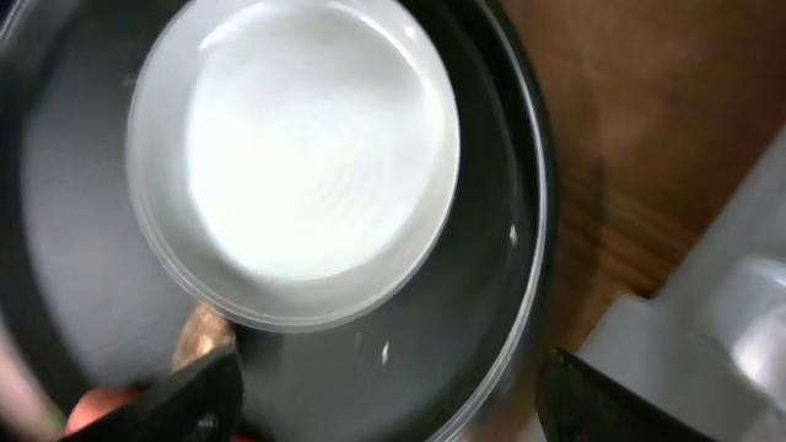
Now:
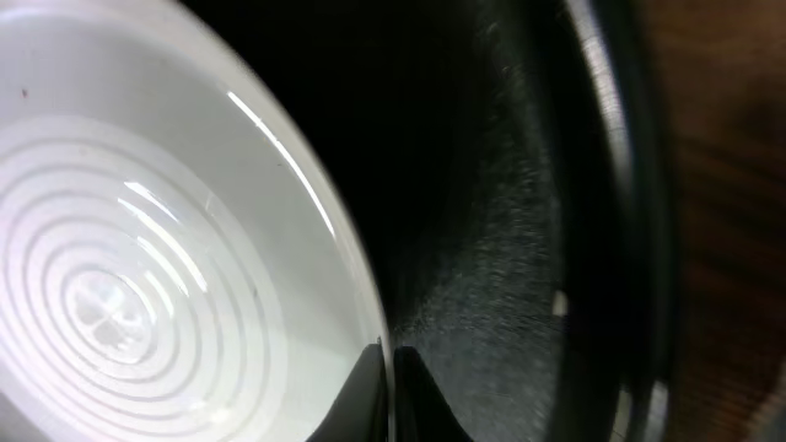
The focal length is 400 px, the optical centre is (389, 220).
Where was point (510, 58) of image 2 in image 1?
[507, 134]
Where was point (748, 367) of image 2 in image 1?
[598, 291]
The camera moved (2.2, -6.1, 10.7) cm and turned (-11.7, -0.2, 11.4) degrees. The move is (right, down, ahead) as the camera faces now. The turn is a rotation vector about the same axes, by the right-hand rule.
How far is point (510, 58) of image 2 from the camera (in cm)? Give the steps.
In image 1: (507, 134)
Lens distortion: small
With the camera's turn undone = (507, 134) rotated by (11.7, 0.2, -11.4) degrees = (488, 19)
Parallax in y = 19 - 58 = -39 px
Pixels from centre = 19 - 220 = -201 px
Depth = (focal length · move down - pixels from centre · move ahead) / parallax = (400 · (-6.1) - (-201) · 10.7) / (-39) = (-2440 - (-2150.7)) / (-39) = -289.3 / (-39) = 7.4 cm
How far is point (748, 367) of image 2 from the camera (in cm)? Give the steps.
In image 1: (598, 291)
Lens distortion: small
With the camera's turn undone = (598, 291) rotated by (11.7, 0.2, -11.4) degrees = (601, 167)
Parallax in y = 167 - 367 = -200 px
Pixels from centre = 167 - 220 = -53 px
Depth = (focal length · move down - pixels from centre · move ahead) / parallax = (400 · (-6.1) - (-53) · 10.7) / (-200) = (-2440 - (-567.1)) / (-200) = -1872.9 / (-200) = 9.4 cm
